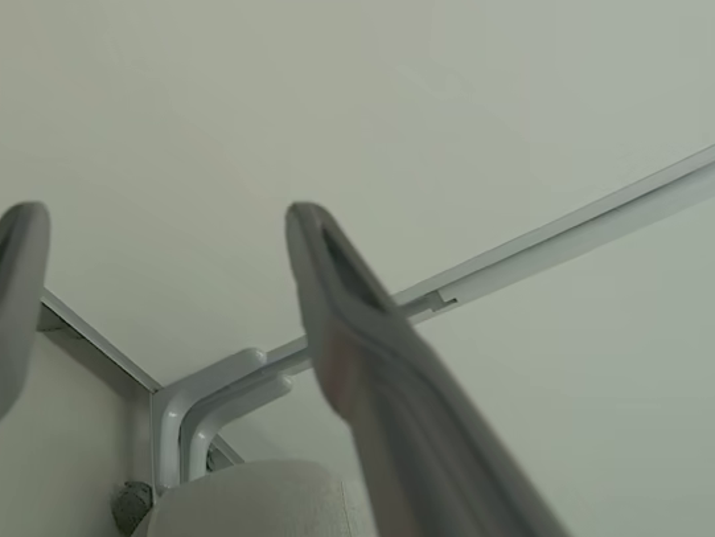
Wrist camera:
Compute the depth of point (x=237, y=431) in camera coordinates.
1071 millimeters

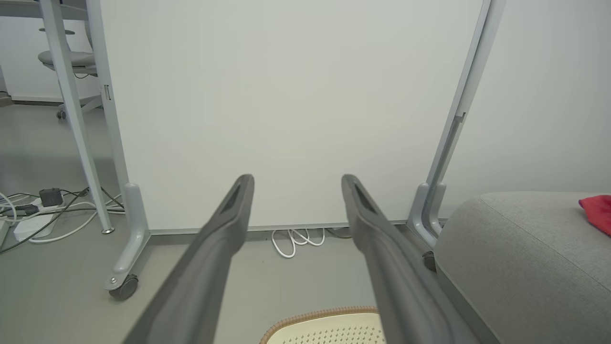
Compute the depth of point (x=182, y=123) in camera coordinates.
614 millimeters

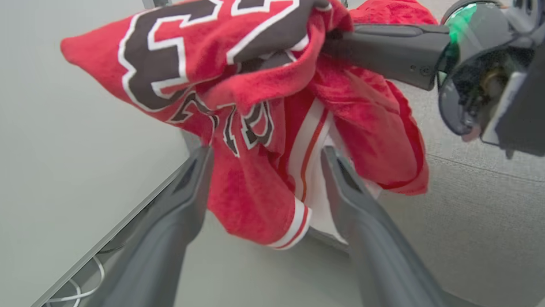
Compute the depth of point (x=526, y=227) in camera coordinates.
300 millimeters

